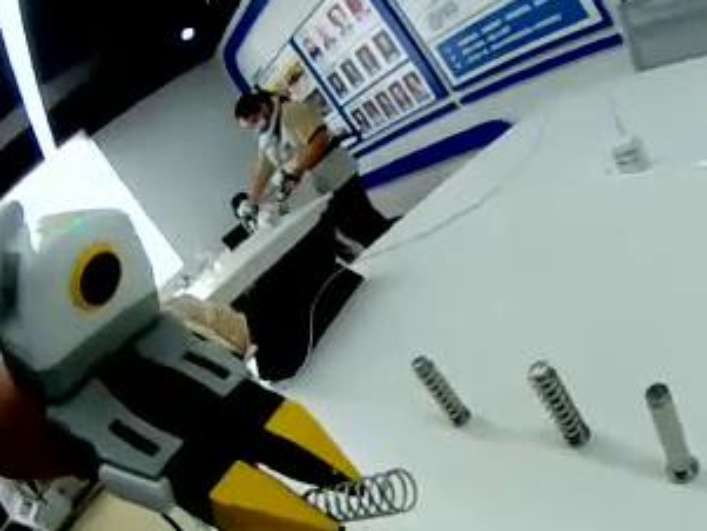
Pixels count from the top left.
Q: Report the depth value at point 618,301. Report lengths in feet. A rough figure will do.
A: 1
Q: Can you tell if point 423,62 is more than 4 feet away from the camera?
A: yes
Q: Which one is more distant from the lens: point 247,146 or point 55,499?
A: point 247,146
